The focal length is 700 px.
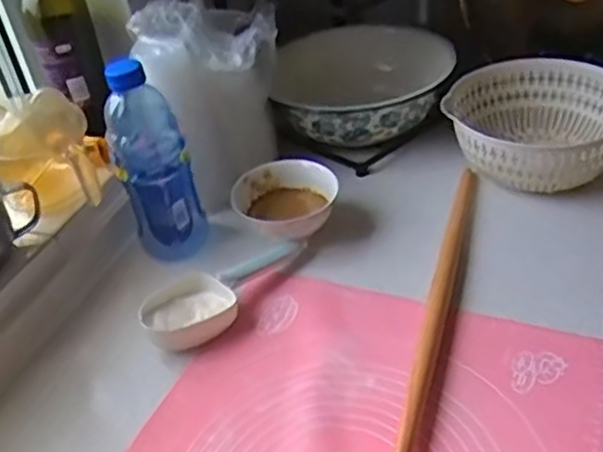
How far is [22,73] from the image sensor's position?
3.046ft

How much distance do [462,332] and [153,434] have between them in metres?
0.323

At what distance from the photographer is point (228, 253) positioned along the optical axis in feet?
2.836

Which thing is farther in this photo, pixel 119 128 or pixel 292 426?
pixel 119 128

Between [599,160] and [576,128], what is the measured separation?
0.188 m

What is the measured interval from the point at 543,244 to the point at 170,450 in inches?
18.25

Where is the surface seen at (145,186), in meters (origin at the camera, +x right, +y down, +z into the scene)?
(-0.176, -0.045, 0.794)

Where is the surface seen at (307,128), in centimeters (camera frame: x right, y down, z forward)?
(0.8, -13.6, 97.1)

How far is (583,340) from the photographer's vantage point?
686 mm

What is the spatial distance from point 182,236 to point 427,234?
294mm

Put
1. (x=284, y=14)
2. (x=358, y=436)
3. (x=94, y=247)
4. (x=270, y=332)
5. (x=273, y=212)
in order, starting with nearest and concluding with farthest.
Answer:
(x=358, y=436) < (x=270, y=332) < (x=94, y=247) < (x=273, y=212) < (x=284, y=14)

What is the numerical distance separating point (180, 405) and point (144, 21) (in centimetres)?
44.8

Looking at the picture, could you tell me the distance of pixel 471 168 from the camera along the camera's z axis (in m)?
0.892

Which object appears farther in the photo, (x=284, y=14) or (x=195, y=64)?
(x=284, y=14)

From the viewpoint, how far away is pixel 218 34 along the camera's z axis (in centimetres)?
90.5

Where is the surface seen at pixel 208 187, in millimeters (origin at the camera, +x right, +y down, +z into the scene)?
(-128, -53, 966)

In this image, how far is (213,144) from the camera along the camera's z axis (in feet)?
3.050

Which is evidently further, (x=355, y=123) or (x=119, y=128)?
(x=355, y=123)

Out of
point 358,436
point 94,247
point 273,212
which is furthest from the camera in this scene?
point 273,212

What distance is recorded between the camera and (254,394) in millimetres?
679

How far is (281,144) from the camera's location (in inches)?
41.29

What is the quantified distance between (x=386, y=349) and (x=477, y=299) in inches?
4.97

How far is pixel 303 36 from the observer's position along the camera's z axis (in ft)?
3.885
